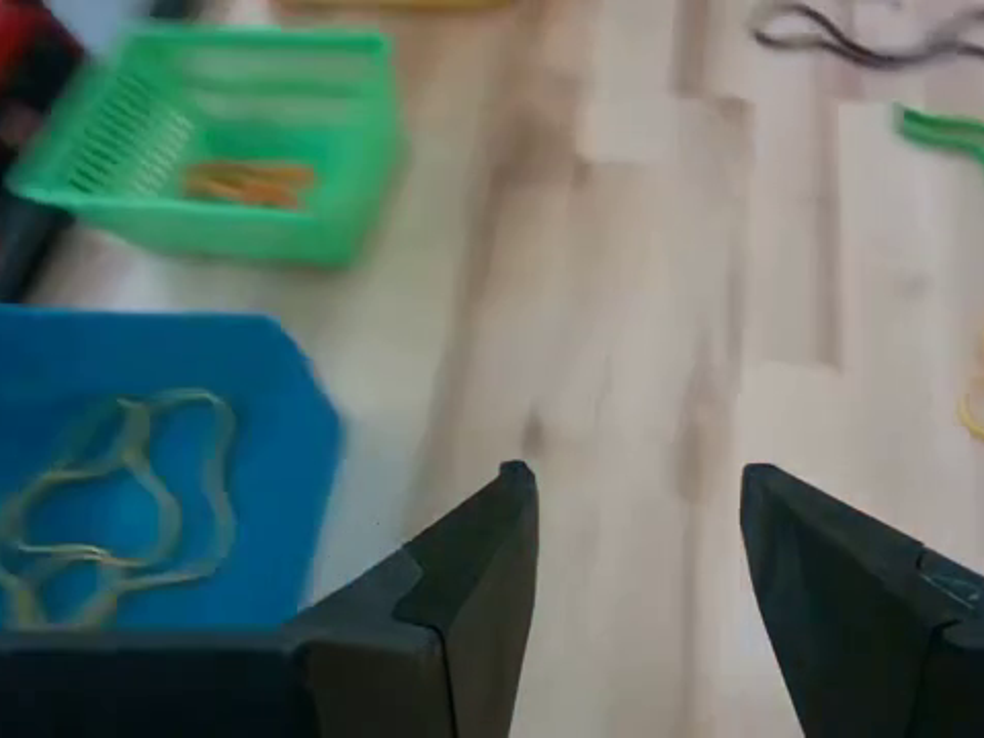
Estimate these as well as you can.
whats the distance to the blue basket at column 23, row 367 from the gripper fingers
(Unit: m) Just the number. 0.32
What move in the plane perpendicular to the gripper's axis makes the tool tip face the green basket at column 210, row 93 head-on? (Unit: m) left 0.22; up 0.08
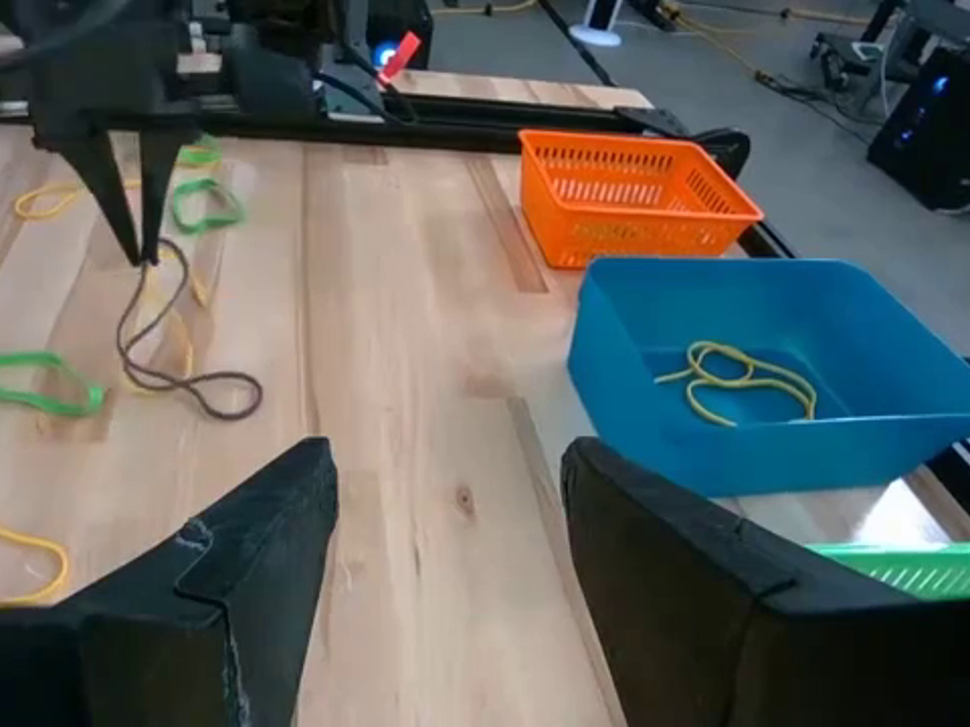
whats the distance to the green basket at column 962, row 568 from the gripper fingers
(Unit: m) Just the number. 0.28
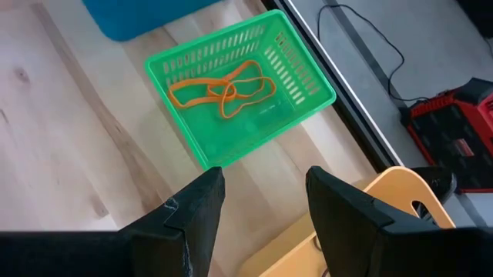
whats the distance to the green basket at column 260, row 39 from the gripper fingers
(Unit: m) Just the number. 0.21
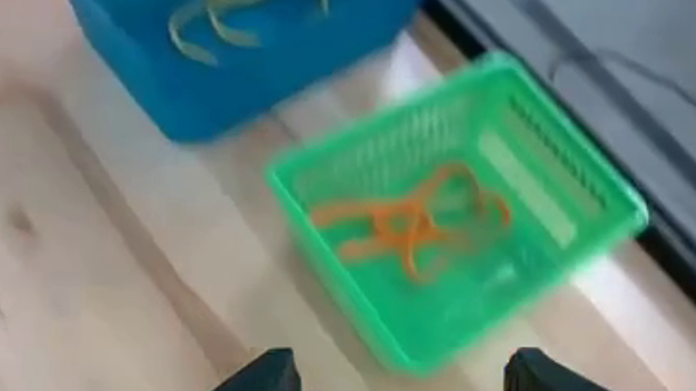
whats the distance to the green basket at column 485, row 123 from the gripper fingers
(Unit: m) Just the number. 0.26
